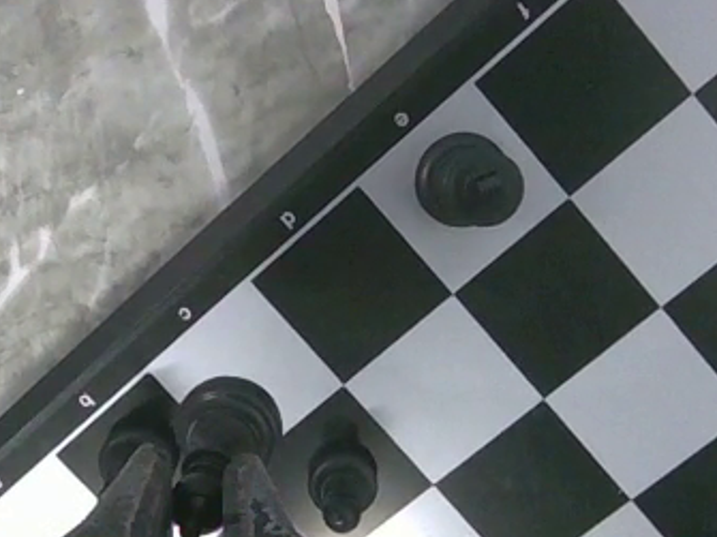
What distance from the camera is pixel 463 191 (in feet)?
0.61

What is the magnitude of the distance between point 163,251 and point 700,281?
0.12 meters

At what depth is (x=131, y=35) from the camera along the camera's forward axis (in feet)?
0.70

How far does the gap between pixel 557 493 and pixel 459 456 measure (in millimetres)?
24

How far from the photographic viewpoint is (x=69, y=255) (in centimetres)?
22.0

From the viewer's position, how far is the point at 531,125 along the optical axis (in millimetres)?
203

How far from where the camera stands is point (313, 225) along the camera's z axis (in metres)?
0.20

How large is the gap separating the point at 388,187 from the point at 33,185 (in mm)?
86

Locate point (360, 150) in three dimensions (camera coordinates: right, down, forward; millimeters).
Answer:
(0, -25, 202)

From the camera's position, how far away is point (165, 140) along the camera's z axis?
0.22m

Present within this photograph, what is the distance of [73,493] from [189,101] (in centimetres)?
9.7

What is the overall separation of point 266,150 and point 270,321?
41 millimetres

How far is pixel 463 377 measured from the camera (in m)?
0.21

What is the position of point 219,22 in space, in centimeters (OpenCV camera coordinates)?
(-3.2, -5.6, 21.4)

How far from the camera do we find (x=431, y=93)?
201mm

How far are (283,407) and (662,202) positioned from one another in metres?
0.09

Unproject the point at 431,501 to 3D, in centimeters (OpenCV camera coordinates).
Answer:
(1.6, 5.4, 21.4)

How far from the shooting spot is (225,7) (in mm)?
213
